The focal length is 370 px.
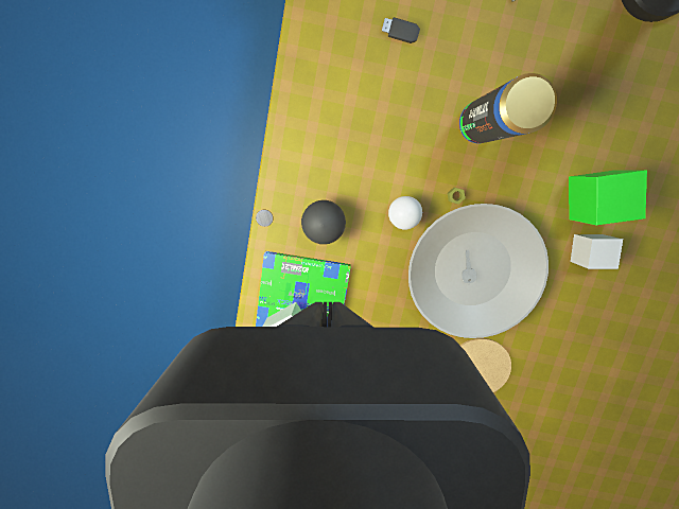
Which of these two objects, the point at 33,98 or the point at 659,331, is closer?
the point at 659,331

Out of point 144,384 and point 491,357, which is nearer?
point 491,357

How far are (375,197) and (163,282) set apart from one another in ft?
3.36

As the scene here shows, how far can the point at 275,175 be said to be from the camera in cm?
49.3

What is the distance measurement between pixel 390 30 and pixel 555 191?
0.29 m

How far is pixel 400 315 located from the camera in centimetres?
53.2

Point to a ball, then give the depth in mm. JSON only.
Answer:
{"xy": [324, 222], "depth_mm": 448}

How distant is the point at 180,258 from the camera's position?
49.36 inches

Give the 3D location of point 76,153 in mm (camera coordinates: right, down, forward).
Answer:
(-834, -322, 1185)

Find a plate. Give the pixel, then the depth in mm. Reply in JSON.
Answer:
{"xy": [495, 264], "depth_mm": 510}

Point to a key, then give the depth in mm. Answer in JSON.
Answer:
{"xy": [468, 270], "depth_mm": 510}

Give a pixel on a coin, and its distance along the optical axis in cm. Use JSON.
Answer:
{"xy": [264, 217], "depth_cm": 50.3}

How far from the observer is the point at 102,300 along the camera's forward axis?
129.0 centimetres

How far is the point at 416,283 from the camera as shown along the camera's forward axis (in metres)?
0.50

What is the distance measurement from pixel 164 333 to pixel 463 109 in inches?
48.48

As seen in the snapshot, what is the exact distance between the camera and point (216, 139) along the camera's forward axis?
1170mm

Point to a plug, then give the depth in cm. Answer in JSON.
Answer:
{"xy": [401, 30], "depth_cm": 44.7}

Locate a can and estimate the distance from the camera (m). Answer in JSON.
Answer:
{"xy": [509, 109], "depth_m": 0.345}

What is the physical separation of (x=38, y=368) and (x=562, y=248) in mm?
1681

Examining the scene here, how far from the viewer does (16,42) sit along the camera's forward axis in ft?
3.67

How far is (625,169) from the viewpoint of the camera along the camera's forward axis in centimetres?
48.5

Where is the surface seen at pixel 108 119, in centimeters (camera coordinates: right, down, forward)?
(-71.9, -42.1, 116.1)

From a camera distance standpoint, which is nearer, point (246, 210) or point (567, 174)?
point (567, 174)
